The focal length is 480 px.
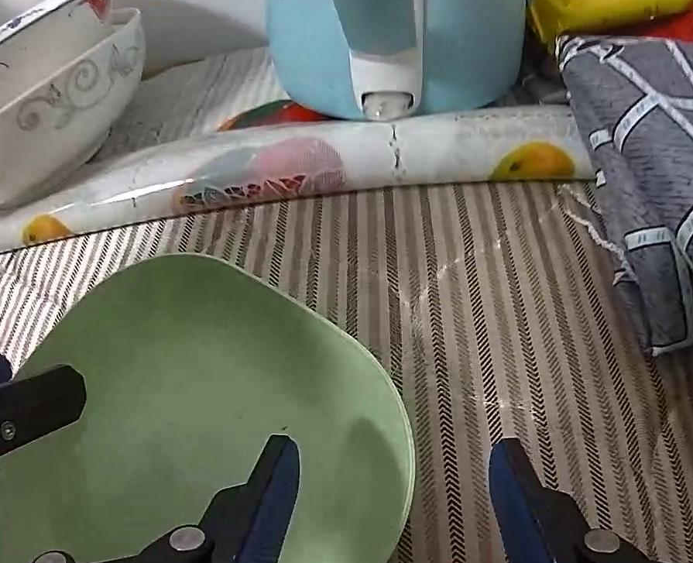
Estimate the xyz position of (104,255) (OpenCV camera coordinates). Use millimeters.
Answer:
(-123, -16, 220)

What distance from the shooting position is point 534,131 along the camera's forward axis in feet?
0.63

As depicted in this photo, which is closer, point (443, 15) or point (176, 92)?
point (443, 15)

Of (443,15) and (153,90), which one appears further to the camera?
(153,90)

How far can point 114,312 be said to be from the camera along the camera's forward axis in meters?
0.16

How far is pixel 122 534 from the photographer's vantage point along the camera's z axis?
138 mm

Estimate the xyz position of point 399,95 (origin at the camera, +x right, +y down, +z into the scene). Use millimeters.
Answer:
(23, -87, 211)

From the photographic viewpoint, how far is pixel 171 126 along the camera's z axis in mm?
283

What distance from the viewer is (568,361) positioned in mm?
155

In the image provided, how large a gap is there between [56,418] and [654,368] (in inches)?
8.32

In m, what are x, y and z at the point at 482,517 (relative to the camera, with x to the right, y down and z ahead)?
(0.041, 0.072, 0.128)

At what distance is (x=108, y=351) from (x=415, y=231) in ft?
0.44

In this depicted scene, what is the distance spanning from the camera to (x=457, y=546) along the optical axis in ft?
0.41

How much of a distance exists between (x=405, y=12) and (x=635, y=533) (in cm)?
19.8

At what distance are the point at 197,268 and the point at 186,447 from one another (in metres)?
0.06

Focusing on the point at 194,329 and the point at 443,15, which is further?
the point at 443,15

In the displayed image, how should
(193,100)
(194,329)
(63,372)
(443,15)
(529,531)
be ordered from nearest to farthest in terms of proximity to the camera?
1. (529,531)
2. (63,372)
3. (194,329)
4. (443,15)
5. (193,100)

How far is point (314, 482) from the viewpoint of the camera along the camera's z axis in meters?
0.13

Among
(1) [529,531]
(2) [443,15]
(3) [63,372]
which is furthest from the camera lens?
(2) [443,15]

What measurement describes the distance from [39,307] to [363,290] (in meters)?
0.17

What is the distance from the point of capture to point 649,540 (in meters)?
0.11

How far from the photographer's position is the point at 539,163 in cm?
19.3

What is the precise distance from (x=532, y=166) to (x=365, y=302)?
0.10 m
